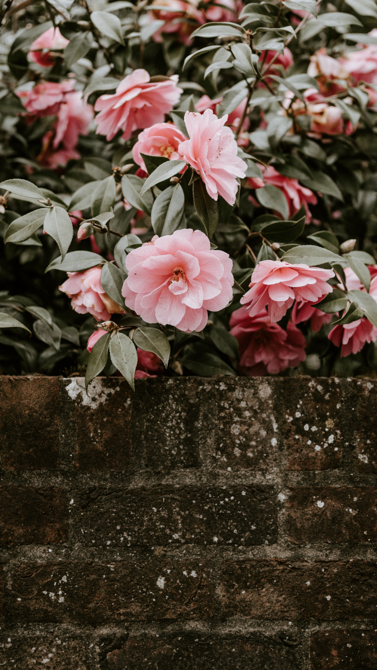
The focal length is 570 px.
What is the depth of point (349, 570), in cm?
61.2
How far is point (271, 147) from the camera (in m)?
0.748
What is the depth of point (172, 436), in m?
0.606
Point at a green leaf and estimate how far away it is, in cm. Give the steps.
Position in the image: (97, 358)
Endpoints: (86, 392), (107, 333)
Apparent size = √((107 - 86)² + (392 - 333)²) = 63 px
Actual size ≈ 6.3 cm
Depth = focal length · actual size / apparent size = 570 · 6.3 / 63 = 57.0 cm
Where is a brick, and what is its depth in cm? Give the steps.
Position in the image: (110, 591)
Endpoints: (9, 595), (212, 589)
Apparent size = √((212 - 9)² + (595 - 589)²) = 203 px
Actual size ≈ 21.6 cm
Depth = focal length · actual size / apparent size = 570 · 21.6 / 203 = 60.7 cm
